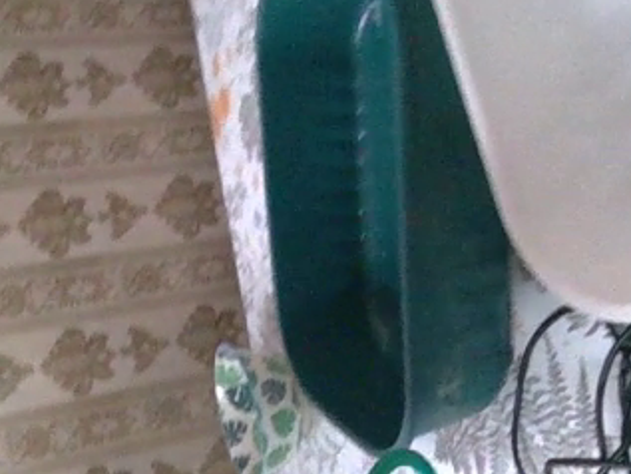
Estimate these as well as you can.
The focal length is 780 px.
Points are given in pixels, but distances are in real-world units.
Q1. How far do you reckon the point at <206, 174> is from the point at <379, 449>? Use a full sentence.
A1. A straight line from the point at <206, 174> to the point at <379, 449> would be 53.1 cm long.

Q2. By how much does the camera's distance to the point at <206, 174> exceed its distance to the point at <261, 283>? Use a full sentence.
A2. The distance from the camera to the point at <206, 174> exceeds that to the point at <261, 283> by 14.5 cm.

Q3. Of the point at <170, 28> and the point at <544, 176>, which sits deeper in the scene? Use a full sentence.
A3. Out of the point at <170, 28> and the point at <544, 176>, the one further from the camera is the point at <170, 28>.

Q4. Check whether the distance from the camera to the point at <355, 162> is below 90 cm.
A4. yes

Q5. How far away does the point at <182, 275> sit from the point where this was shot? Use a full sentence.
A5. The photo places the point at <182, 275> at a depth of 83.5 cm.

